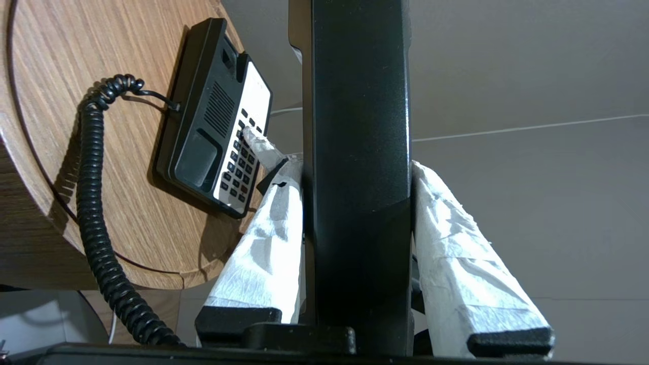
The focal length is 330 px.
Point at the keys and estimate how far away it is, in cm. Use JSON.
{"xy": [240, 161], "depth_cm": 43.4}
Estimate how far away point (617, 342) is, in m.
0.778
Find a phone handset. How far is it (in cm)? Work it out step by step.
Position in the image: (358, 101)
Opposite edges: (303, 178), (409, 177)
Span in pixels = sqrt((409 - 303)^2 + (178 - 177)^2) = 106 px
Physical span: about 3.1 cm
Depth = focal length * physical span / span in pixels = 330 * 3.1 / 106 = 9.7 cm
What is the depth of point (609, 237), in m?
0.855
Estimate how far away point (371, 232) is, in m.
0.095
